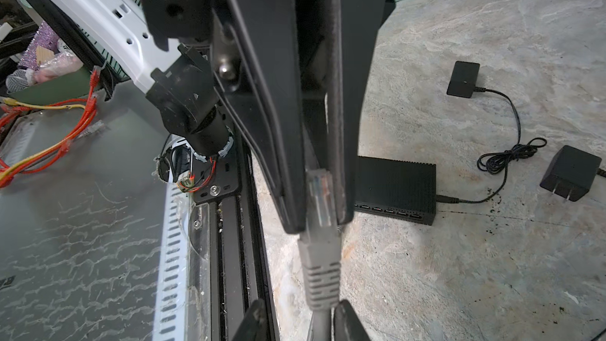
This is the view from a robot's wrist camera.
[request] Is the gripper to the right or left of the plug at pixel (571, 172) in the image?
[reply] left
[request] Looking at the picture, is the black power lead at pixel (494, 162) to the right or to the left of the fingertips?
[reply] right
[request] Does pushing the gripper 4.5 in ahead make its fingertips overshoot the black power lead? Answer yes or no.
[reply] no
